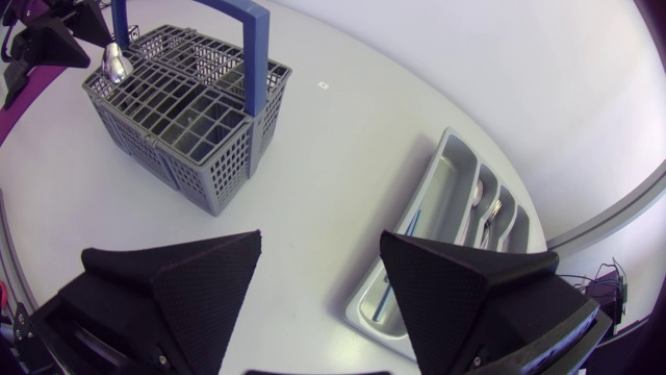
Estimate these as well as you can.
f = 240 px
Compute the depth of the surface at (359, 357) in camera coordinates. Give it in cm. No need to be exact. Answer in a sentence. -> The camera sees the surface at (359, 357) at a depth of 22 cm.
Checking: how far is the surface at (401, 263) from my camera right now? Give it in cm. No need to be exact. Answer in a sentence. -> The z-distance from the camera to the surface at (401, 263) is 8 cm.
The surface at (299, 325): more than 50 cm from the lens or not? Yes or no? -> no
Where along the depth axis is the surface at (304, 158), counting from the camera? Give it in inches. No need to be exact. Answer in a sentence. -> From where the picture was taken, the surface at (304, 158) is about 13 in away.
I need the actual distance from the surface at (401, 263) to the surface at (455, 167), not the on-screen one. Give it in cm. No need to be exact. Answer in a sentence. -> The surface at (401, 263) and the surface at (455, 167) are 40 cm apart.
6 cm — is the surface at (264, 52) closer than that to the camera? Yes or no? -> no
